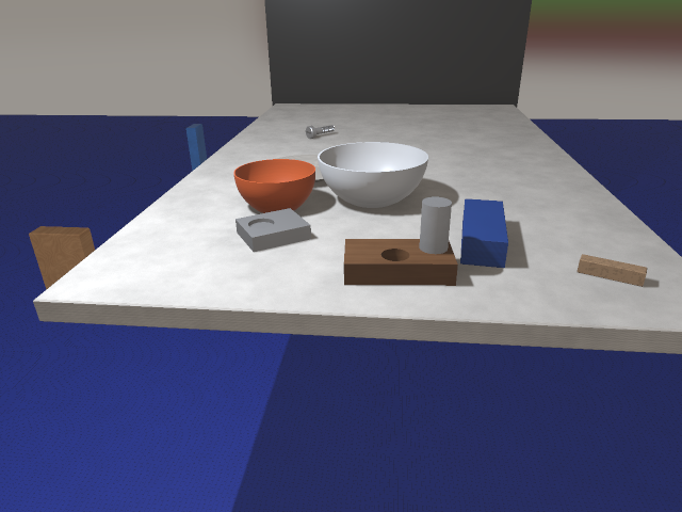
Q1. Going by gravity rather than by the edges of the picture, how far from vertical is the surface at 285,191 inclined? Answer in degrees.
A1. about 9 degrees

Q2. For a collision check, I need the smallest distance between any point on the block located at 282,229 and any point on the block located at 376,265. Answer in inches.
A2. about 3.0 in

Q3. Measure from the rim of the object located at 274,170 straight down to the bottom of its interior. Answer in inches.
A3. about 2.2 in

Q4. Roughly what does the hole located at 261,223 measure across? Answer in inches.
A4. about 1.4 in

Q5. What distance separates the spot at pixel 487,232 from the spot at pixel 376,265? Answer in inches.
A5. about 6.2 in

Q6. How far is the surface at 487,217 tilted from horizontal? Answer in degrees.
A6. about 0 degrees

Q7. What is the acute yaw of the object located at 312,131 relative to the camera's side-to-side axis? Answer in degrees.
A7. about 39 degrees

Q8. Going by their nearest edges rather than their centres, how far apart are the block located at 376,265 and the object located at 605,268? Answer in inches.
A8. about 5.9 in

